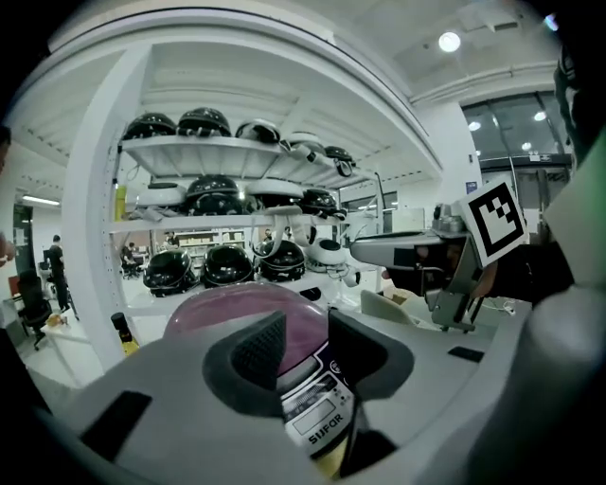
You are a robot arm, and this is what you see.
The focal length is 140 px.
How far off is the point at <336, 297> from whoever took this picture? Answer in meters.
approximately 1.354 m
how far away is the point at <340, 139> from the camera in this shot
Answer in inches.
approximately 83.5 in
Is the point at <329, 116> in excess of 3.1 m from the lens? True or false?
false
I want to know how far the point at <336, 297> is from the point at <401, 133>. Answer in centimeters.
approximately 224.5 cm
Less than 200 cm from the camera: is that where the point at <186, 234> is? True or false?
false
